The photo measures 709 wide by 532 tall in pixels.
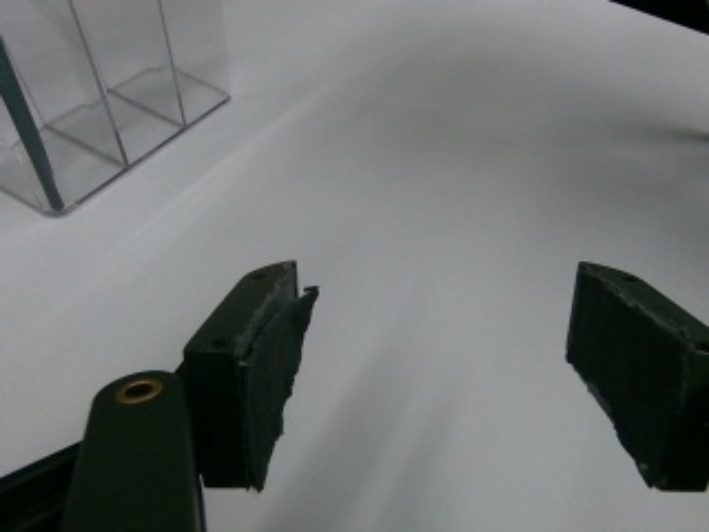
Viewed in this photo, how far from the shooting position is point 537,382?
8.01 inches

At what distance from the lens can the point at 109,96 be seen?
22.5cm

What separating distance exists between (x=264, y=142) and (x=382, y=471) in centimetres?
19.0

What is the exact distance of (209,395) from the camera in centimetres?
7.5

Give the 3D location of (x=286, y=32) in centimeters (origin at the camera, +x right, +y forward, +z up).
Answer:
(-4.9, 35.8, 17.2)

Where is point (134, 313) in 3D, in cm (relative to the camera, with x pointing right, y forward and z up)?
(-9.1, 20.6, -2.0)

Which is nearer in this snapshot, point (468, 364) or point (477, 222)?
point (468, 364)

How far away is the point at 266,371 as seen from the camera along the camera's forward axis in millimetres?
84

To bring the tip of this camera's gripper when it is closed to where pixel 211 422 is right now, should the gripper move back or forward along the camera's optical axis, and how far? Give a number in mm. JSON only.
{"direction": "back", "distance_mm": 37}

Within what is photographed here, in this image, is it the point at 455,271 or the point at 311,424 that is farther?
the point at 455,271

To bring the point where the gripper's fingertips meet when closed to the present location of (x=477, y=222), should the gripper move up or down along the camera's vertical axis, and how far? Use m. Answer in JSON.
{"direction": "up", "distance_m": 0.031}

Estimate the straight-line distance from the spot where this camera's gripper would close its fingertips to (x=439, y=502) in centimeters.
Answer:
9.8

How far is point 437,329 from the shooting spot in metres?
0.215

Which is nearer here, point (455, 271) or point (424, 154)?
point (455, 271)

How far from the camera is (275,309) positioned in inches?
3.66

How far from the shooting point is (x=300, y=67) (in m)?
0.332

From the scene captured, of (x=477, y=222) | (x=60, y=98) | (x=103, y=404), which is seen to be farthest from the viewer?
(x=477, y=222)

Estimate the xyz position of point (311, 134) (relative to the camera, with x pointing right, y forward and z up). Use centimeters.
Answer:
(-2.5, 29.0, 7.9)

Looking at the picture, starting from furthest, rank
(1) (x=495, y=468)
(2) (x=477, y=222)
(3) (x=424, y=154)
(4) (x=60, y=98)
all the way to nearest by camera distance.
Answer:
(3) (x=424, y=154)
(2) (x=477, y=222)
(4) (x=60, y=98)
(1) (x=495, y=468)

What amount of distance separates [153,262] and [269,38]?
0.207 meters

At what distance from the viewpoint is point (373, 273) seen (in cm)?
23.1

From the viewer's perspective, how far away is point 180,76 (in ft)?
0.841

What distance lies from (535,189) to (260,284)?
0.229 meters

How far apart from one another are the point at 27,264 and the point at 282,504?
149 millimetres

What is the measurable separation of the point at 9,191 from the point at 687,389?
27.4cm

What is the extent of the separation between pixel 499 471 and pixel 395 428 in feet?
0.140

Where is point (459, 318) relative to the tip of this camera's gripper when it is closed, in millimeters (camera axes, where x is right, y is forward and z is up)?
(30, 108, -17)
